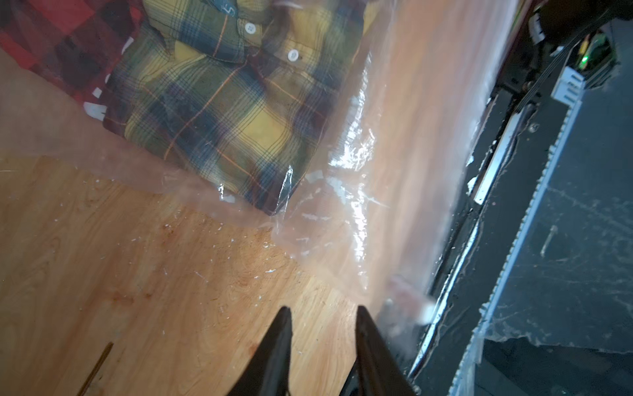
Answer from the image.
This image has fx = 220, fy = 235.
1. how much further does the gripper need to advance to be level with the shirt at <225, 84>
21.5 centimetres
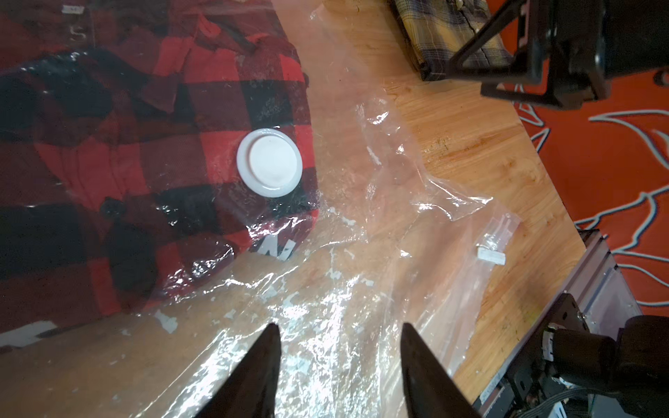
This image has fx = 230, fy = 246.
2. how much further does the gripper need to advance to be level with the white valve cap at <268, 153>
11.3 centimetres
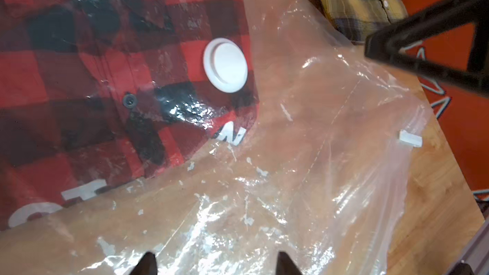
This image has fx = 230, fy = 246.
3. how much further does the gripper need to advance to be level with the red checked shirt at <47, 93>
9.0 centimetres
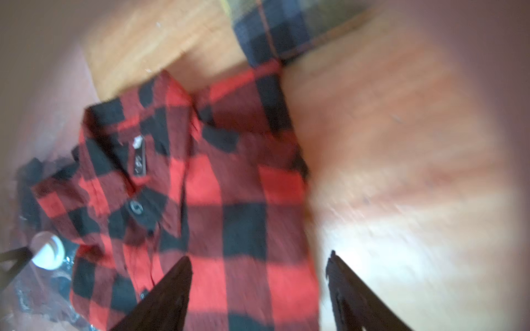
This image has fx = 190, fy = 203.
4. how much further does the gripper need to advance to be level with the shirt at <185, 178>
6.9 centimetres
